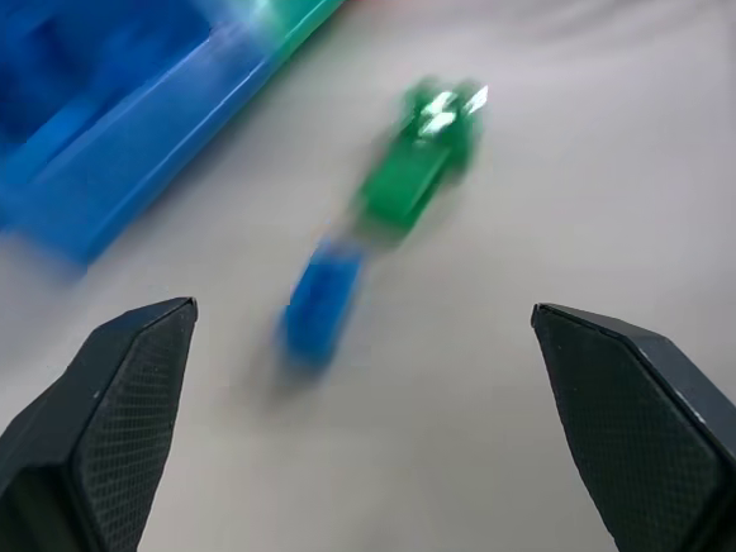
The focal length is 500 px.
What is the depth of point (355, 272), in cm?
16.3
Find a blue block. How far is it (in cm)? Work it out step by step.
Position in the image: (319, 310)
Opposite edges: (292, 296), (346, 317)
Size in pixels = sqrt((346 - 292)**2 + (317 - 296)**2) = 58 px
Real size ~ 1.8 cm
Depth = focal length * real size / size in pixels = 500 * 1.8 / 58 = 15.5 cm
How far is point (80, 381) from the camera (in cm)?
6.6
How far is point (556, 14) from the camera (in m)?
0.27
